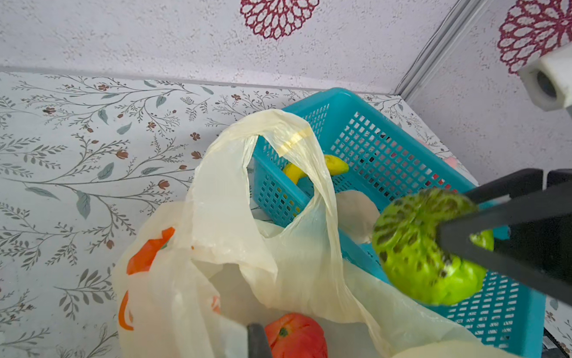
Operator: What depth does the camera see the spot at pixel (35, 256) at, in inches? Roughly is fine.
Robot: Looks like 10 in.
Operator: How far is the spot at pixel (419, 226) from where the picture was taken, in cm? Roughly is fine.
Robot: That's 20 cm.
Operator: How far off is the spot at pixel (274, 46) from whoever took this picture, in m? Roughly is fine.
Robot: That's 0.62 m.
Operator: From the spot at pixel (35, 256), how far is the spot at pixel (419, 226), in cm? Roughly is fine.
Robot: Roughly 35 cm.
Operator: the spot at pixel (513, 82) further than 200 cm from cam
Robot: No.
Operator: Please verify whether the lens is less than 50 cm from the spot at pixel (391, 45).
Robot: No.
